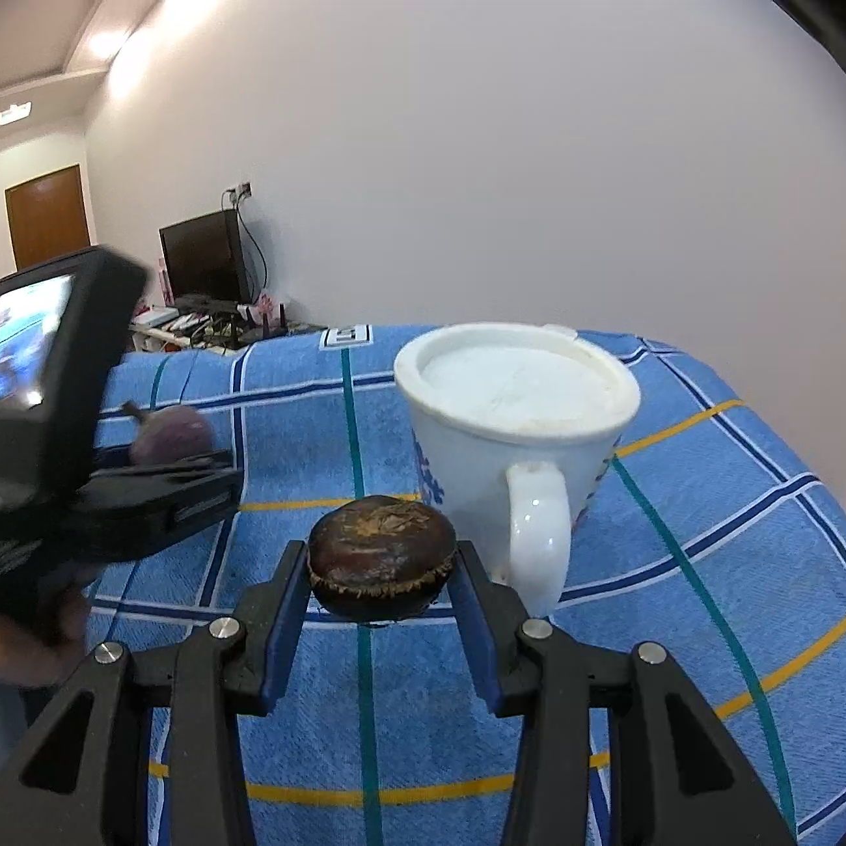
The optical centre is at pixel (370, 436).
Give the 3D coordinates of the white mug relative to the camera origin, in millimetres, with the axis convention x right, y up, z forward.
(47, 11, 124)
